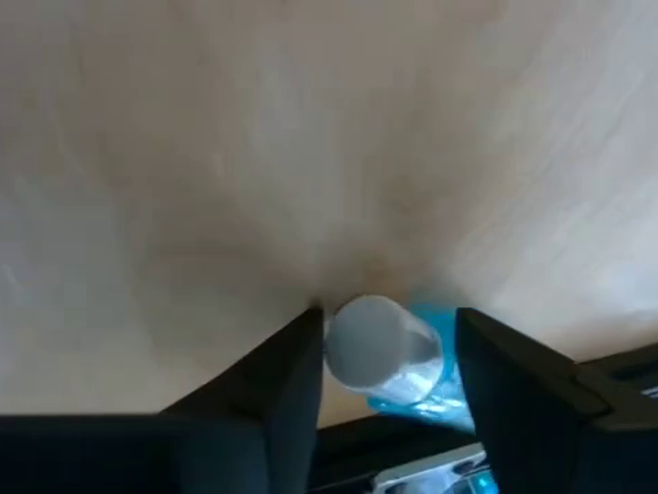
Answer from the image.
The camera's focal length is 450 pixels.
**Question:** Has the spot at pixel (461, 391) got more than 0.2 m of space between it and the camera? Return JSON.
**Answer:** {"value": false}

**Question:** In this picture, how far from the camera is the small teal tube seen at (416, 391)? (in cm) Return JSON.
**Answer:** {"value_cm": 10.1}

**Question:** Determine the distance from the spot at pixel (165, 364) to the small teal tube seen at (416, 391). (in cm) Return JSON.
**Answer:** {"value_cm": 5.8}

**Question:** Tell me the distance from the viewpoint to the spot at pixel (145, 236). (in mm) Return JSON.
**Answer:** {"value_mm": 76}

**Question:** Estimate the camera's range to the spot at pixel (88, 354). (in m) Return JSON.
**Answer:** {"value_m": 0.092}

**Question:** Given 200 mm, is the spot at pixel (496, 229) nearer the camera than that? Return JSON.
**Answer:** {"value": true}

